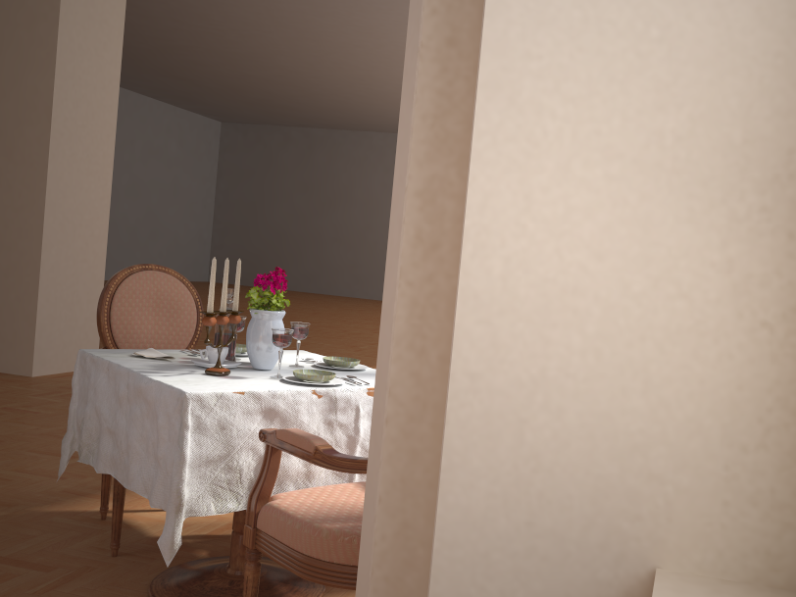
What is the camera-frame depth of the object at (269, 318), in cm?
254.4
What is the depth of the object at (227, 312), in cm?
236.9
